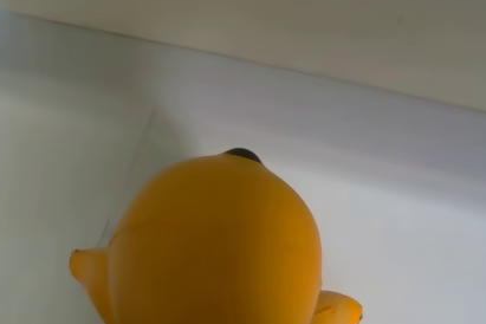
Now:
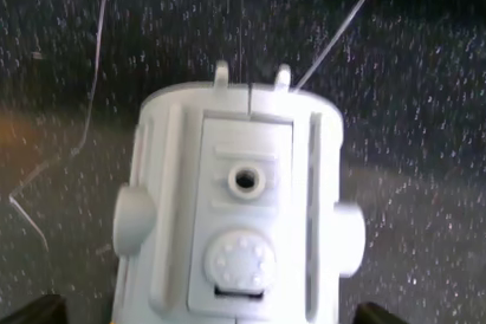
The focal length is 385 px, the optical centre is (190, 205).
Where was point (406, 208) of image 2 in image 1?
out of view
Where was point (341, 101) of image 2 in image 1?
out of view
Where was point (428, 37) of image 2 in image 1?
out of view
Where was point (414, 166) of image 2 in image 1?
out of view
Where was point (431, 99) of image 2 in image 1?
out of view
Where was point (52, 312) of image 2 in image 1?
on the gripper
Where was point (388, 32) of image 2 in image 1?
out of view
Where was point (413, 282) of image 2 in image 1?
out of view
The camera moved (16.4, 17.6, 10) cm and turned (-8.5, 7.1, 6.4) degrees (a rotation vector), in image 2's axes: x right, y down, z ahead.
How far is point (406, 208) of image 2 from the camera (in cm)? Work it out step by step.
In image 1: out of view, so can't triangulate
Depth by eye ~ 14.3 cm
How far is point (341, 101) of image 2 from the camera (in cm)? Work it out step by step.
In image 1: out of view, so can't triangulate
Depth by eye ~ 15.4 cm
